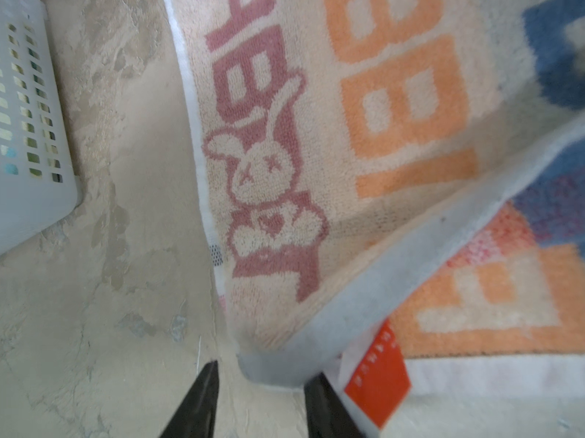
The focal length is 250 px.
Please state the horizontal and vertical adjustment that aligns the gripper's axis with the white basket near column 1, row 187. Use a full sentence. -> Aligning the claw with the white basket near column 1, row 187 in the tool frame takes 14.8 cm left and 3.6 cm up.
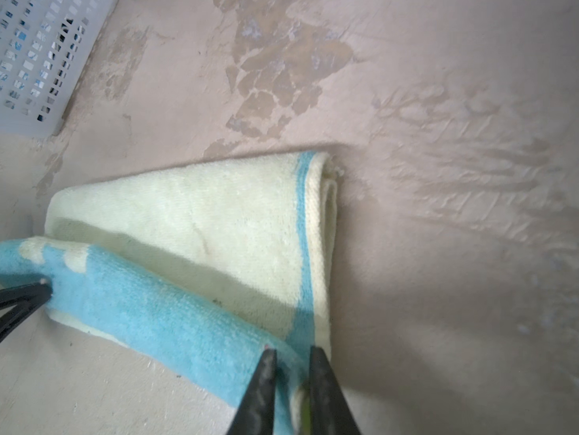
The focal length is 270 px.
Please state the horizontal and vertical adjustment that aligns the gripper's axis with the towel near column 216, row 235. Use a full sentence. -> Aligning the claw with the towel near column 216, row 235 in the tool frame takes 4.0 cm left and 1.2 cm up.
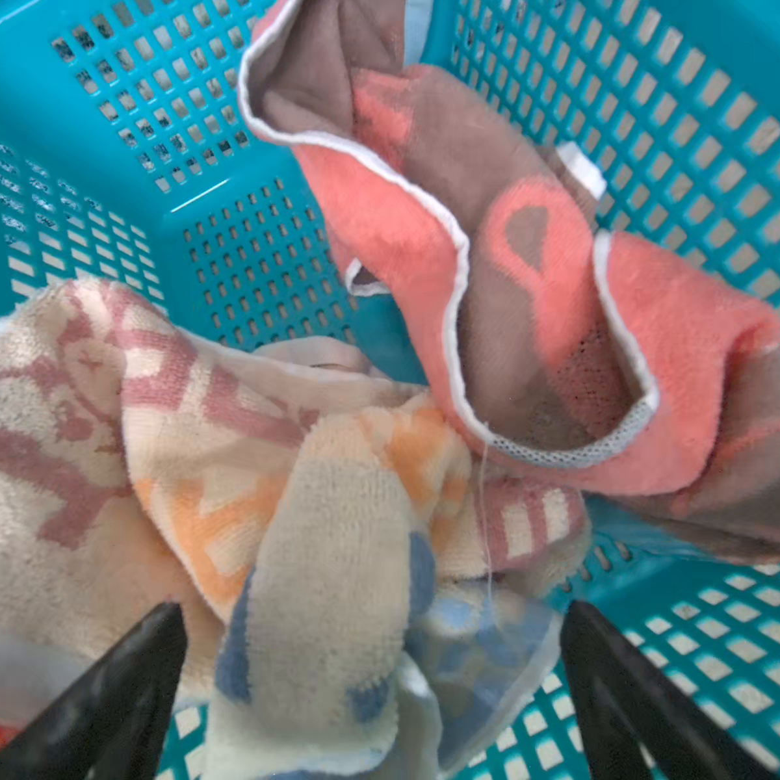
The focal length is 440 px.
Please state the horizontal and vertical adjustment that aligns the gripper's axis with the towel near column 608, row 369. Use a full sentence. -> Aligning the claw with the towel near column 608, row 369 in the tool frame takes 8.2 cm right and 2.4 cm up.
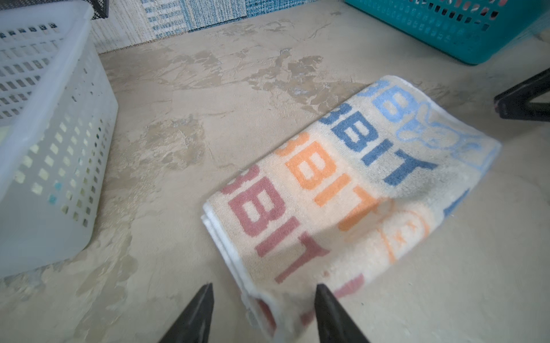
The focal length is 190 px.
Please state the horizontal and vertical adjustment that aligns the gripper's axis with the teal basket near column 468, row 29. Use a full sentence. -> Aligning the claw with the teal basket near column 468, row 29 in the tool frame takes 27.4 cm right and 12.4 cm up.
